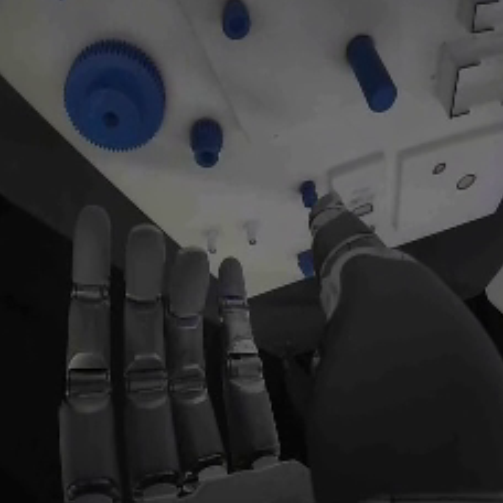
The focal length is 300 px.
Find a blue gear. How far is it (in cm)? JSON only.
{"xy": [111, 93], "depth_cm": 13.1}
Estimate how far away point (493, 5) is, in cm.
11.7
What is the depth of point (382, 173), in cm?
24.7
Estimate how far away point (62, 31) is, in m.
0.108
